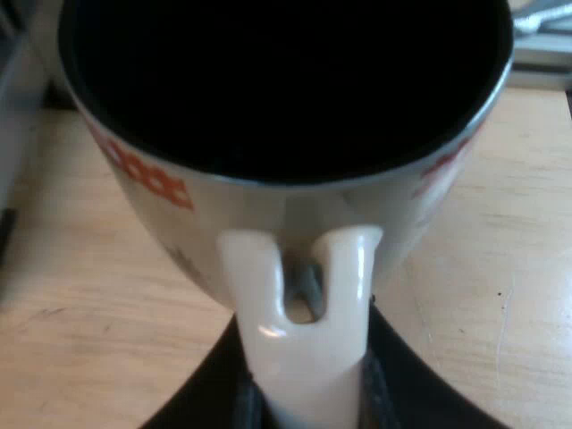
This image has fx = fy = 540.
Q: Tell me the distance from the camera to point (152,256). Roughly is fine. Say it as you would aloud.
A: twenty-eight centimetres
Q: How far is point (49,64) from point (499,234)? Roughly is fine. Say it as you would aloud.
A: twenty-six centimetres
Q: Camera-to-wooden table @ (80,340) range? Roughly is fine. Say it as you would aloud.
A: twenty-five centimetres
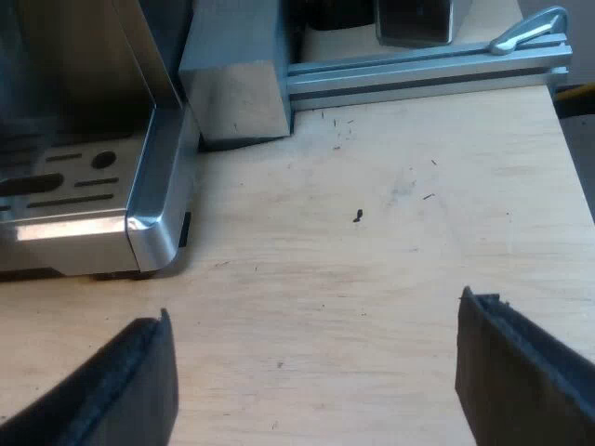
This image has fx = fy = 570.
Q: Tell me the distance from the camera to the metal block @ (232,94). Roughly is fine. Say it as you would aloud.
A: forty-eight centimetres
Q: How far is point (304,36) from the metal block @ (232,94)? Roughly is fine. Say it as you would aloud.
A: eighteen centimetres
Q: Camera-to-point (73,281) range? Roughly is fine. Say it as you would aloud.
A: forty-five centimetres
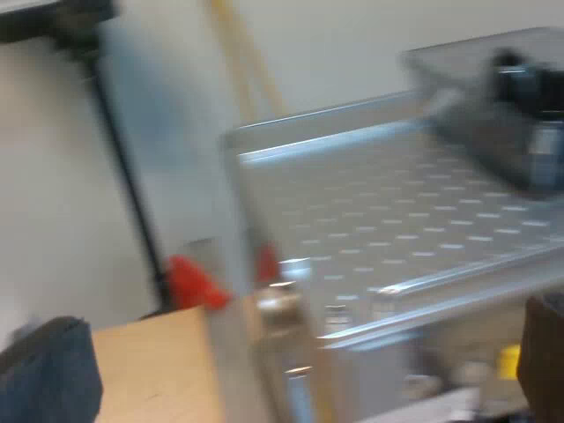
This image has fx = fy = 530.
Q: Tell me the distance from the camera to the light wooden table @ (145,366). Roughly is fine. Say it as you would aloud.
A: sixty-eight centimetres
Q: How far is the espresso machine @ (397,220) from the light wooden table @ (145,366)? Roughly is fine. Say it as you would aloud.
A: forty-six centimetres
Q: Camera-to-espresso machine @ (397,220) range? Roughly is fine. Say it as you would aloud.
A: thirty-three centimetres
